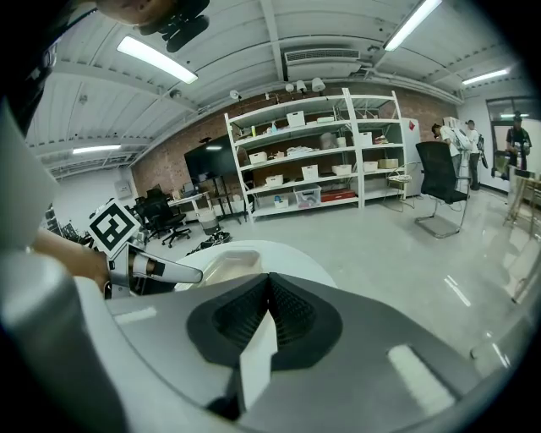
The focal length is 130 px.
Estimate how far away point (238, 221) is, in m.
2.70
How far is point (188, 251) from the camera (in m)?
1.95
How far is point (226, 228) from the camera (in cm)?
258.5
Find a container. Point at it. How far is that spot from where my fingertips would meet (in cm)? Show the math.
Where the fingertips would meet: pixel (262, 268), depth ≈ 10.7 cm
Container: pixel (308, 194), depth ≈ 210.6 cm
Forward = object depth − fingertip depth = 210.6 − 10.7 = 199.9 cm
Right of the fingertips ≈ 66.9 cm
Down from the fingertips ≈ -28.6 cm
Straight-line distance = √(forward² + right² + down²) = √(199.9² + 66.9² + (-28.6)²) = 212.7 cm
